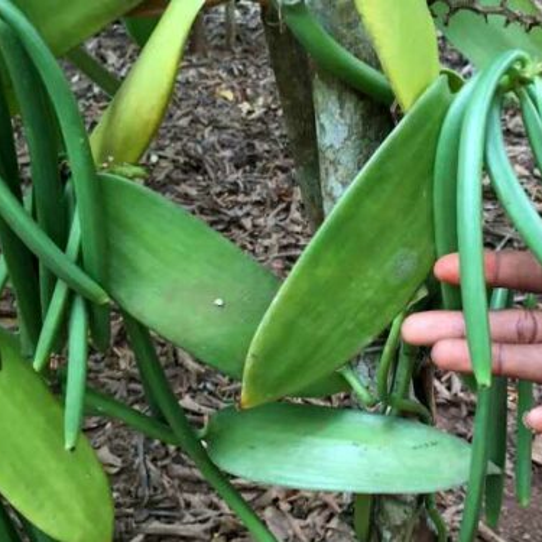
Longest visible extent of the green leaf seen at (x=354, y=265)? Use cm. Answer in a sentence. It comes to about 13.9 centimetres.
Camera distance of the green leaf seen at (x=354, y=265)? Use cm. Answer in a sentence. I'd say 58.1 centimetres.
